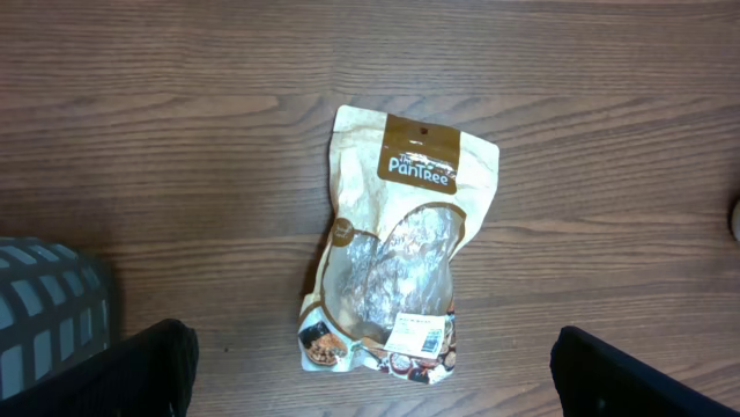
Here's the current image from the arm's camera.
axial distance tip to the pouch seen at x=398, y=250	19 cm
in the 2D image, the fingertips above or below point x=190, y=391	above
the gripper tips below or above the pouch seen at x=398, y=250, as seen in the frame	below
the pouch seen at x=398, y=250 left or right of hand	right
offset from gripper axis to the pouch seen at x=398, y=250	2 cm right; 9 cm down
